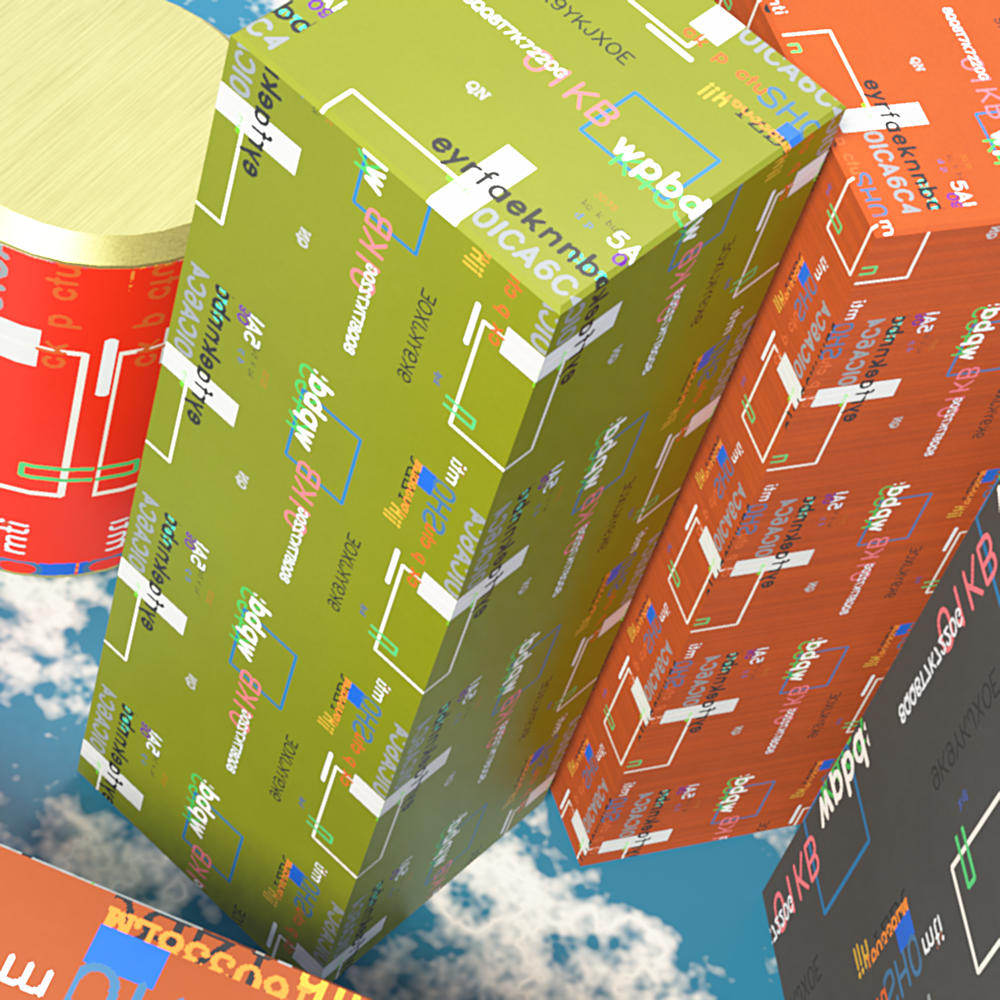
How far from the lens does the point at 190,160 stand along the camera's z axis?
596 millimetres

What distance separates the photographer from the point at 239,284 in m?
0.505

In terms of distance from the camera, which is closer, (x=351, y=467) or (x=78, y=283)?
(x=351, y=467)

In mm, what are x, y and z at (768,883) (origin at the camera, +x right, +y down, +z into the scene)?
(56, 80, 653)

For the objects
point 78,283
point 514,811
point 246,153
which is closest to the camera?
point 246,153

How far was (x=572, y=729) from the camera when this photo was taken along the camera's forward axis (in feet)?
2.081

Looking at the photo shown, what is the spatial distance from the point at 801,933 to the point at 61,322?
0.632 ft

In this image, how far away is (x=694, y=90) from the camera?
0.486 metres

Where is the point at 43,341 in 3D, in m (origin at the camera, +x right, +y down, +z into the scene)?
(-0.087, -0.030, 0.599)

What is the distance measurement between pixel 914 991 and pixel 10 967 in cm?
17.2

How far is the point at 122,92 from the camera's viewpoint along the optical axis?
0.603 m

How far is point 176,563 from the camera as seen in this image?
1.858 feet

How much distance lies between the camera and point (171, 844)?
2.055 ft

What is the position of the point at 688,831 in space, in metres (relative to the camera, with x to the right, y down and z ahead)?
(0.039, 0.069, 0.654)

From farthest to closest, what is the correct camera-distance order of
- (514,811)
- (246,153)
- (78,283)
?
(514,811) → (78,283) → (246,153)

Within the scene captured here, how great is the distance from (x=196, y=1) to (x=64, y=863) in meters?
0.249

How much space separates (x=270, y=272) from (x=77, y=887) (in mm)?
106

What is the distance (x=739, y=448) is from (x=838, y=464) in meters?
0.018

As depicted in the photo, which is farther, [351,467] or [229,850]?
[229,850]

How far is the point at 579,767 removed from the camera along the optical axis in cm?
64.3

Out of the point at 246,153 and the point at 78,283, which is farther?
the point at 78,283

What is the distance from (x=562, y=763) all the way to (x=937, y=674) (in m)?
0.110

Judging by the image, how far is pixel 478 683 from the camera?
555mm
